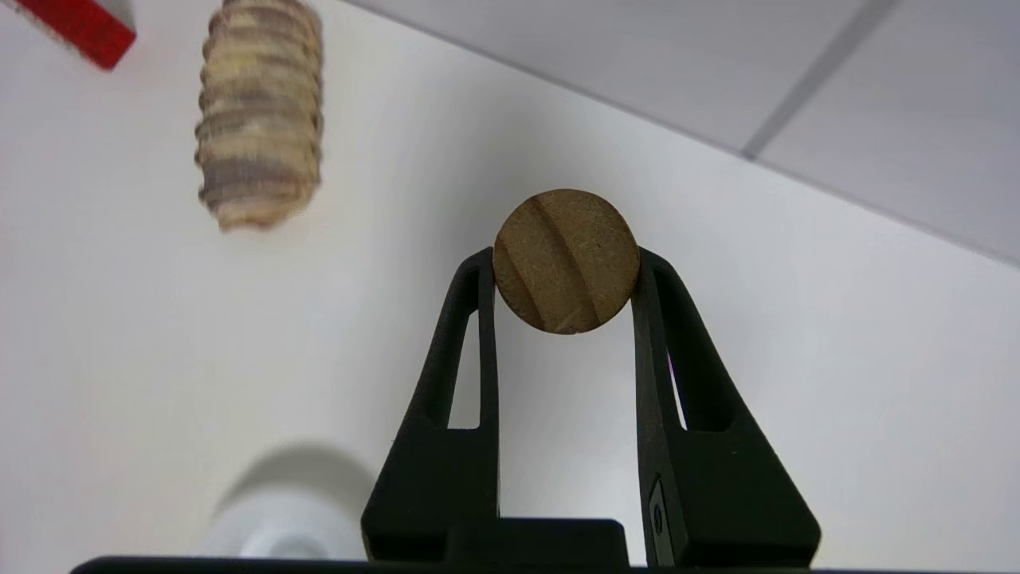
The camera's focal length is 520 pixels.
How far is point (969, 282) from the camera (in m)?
0.297
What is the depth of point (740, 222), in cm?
31.2
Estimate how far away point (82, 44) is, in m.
0.337
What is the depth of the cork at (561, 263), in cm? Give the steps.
True span ≈ 3.2 cm
Edges: (506, 301), (625, 221)
Span in pixels = √((625 − 506)² + (301 − 221)²) = 143 px
Distance = focal length × true span / span in pixels = 520 × 3.2 / 143 = 11.6 cm
